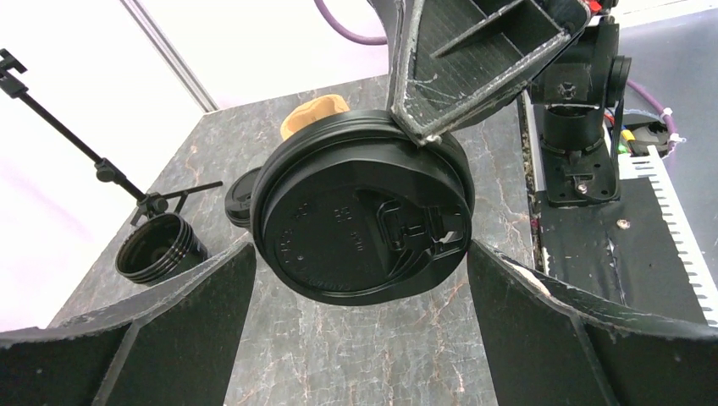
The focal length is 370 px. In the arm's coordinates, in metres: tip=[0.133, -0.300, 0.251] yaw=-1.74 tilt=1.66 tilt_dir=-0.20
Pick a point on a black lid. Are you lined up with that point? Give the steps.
Black lid: pixel (339, 229)
Spot straight below the gripper: (360, 249)
Error right in the image ≈ 0.000 m
Error up in the image ≈ -0.005 m, after correcting for the viewing angle (in raw pixels, the point is above the landing spot)
Image right, in the arm's axes = (cos(yaw), sin(yaw)) = (cos(-1.74), sin(-1.74)) = (-0.168, -0.986)
Image up, in the arm's axes = (-sin(yaw), cos(yaw)) = (0.986, -0.168)
Move = error right × image right + error up × image up = 0.000 × (-0.168, -0.986) + (-0.005) × (0.986, -0.168) = (-0.005, 0.001) m
Target = tip + move = (0.133, -0.300) + (-0.005, 0.001) = (0.128, -0.299) m
Distance to move = √((-0.005)² + 0.001²) = 0.005 m
Lined up (within 0.02 m)? 0.005 < 0.02, so yes
